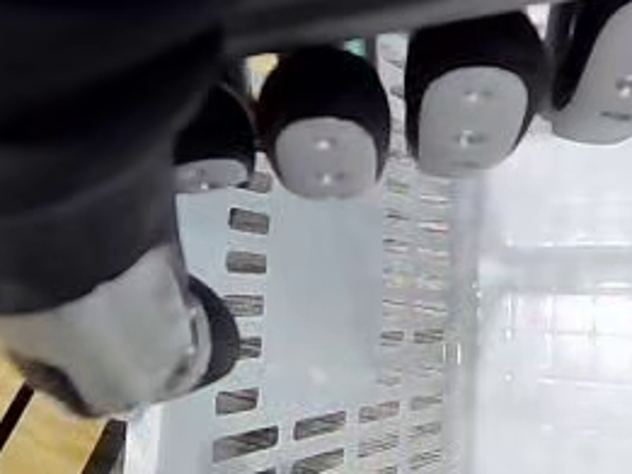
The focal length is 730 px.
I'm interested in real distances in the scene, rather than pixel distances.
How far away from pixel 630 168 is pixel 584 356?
8.7cm

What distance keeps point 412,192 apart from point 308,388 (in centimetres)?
10.4

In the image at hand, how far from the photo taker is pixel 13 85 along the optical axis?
0.054 metres

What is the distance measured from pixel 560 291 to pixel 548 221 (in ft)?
0.107

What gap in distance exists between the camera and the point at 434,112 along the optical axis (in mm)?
93

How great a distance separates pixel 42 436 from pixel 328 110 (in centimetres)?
81.5

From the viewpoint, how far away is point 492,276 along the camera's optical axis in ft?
1.142

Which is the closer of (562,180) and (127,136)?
(127,136)

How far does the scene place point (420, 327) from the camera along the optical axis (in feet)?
1.060

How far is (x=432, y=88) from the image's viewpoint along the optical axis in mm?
89

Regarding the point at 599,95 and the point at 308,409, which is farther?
the point at 308,409

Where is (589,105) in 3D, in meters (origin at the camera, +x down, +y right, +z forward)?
(-0.018, 0.037, 0.097)

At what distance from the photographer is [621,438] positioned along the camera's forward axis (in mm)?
322

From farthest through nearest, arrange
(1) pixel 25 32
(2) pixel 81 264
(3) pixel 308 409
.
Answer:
1. (3) pixel 308 409
2. (2) pixel 81 264
3. (1) pixel 25 32

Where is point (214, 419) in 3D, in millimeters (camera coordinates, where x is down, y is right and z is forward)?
(55, -30, 224)

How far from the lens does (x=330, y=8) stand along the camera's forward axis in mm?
71

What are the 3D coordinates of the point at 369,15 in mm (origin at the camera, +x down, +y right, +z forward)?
(-22, 5, 71)

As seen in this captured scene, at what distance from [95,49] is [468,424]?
324 mm

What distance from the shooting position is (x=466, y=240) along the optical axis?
352mm

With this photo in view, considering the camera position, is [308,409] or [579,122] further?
[308,409]

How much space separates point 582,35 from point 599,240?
0.263 meters

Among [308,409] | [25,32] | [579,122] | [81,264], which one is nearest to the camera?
[25,32]

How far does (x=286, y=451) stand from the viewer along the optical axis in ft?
0.828
